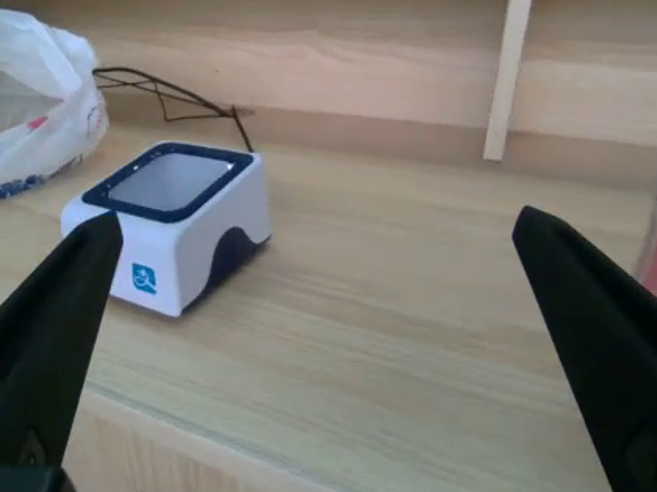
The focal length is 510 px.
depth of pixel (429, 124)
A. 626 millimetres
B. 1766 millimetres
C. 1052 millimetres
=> A
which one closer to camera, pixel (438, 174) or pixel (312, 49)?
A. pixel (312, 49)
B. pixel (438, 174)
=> B
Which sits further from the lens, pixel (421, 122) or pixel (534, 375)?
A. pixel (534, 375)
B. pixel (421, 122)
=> B
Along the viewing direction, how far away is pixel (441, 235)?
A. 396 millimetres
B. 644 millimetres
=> A
